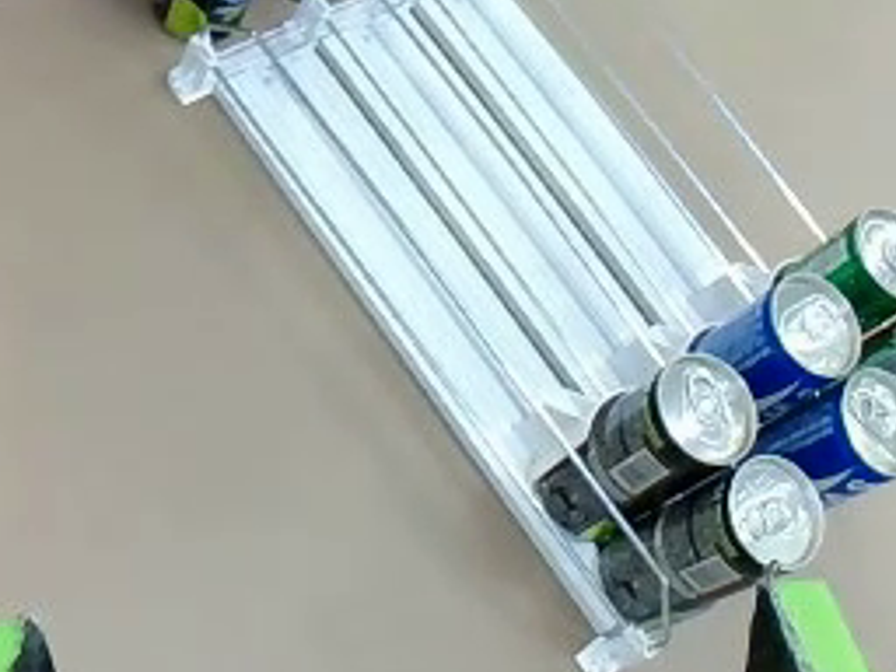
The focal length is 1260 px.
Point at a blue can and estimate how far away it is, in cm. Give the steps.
Position in the image: (792, 341)
Edge pixels: (757, 306), (818, 391)
Apparent span = √((818 - 757)² + (391 - 306)²) = 105 px
Real span ≈ 4.8 cm
Depth = focal length × real span / apparent span = 1260 × 4.8 / 105 = 57.6 cm
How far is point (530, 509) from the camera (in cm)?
61.7
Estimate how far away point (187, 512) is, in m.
0.57
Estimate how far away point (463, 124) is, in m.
0.71
